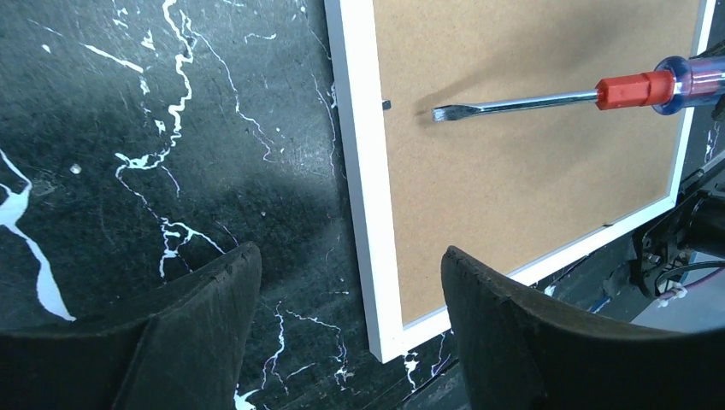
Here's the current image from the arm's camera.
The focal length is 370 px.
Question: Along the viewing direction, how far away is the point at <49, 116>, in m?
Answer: 0.121

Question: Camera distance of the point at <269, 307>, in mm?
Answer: 180

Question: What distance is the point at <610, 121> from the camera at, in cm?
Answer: 27.1

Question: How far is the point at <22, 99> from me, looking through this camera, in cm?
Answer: 11.7

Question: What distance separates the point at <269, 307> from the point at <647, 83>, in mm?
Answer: 194

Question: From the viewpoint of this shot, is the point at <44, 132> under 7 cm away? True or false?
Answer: False.

